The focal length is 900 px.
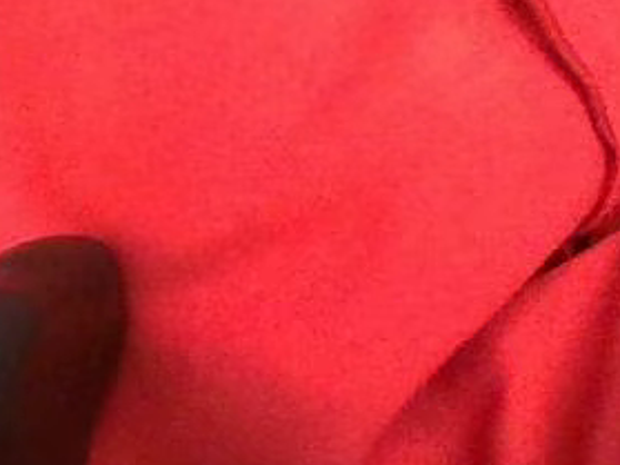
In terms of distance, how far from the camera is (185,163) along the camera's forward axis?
0.100m

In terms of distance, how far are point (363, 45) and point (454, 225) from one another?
2.2 cm

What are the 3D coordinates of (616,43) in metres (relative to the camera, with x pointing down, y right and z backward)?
(-0.020, 0.032, -0.098)

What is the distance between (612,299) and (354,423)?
0.093ft

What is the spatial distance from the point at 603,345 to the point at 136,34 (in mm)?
62

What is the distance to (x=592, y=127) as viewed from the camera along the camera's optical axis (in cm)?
9.5

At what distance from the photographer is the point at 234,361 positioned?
0.093m

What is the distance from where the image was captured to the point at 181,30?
0.104 m

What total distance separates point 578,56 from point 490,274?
0.025 metres

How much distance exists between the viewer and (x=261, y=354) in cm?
9.3

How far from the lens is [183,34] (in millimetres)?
104

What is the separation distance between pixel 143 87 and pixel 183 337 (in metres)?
0.029

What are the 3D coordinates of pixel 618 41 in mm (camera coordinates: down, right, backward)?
(-20, 32, -98)

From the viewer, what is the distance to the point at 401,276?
0.302ft

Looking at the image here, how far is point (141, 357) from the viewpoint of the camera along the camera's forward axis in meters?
0.097

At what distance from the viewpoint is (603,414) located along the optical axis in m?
0.089

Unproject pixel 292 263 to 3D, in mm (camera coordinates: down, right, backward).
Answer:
(3, -2, -94)
